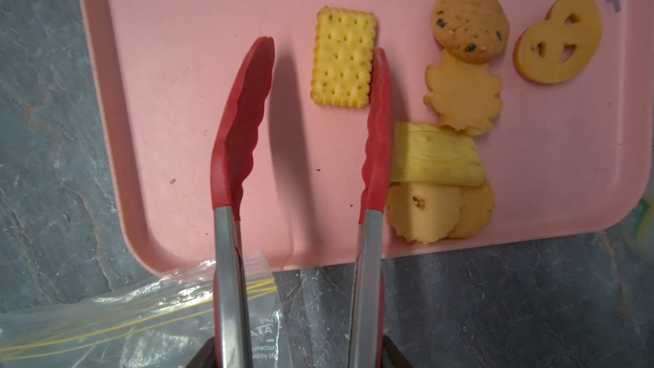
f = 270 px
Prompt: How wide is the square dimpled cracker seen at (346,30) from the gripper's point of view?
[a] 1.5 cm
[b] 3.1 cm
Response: b

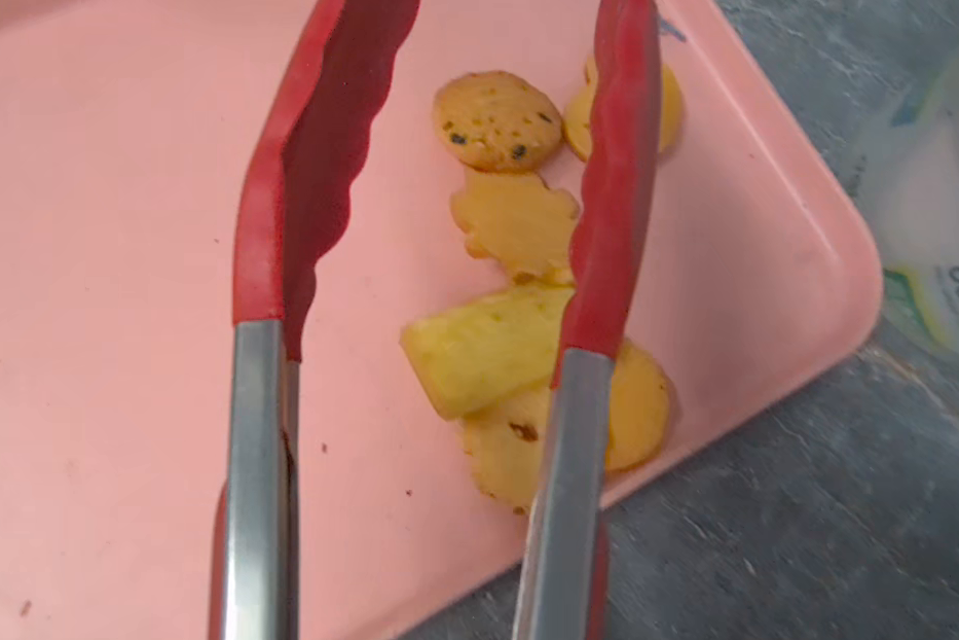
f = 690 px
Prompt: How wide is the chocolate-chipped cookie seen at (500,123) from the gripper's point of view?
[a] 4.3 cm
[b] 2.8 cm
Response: a

